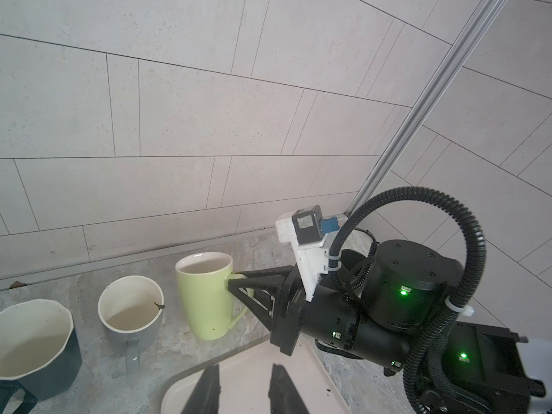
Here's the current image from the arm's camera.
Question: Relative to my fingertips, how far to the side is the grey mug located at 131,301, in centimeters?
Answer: 16.6 cm to the left

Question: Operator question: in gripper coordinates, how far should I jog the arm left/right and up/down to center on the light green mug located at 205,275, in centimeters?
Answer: 4.6 cm to the left, then 10.0 cm down

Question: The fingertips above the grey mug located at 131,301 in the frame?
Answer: no

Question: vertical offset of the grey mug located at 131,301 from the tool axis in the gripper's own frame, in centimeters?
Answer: 16.5 cm down

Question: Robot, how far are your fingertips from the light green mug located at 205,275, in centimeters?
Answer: 23.3 cm

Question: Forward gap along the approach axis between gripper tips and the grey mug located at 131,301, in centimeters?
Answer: 23.5 cm

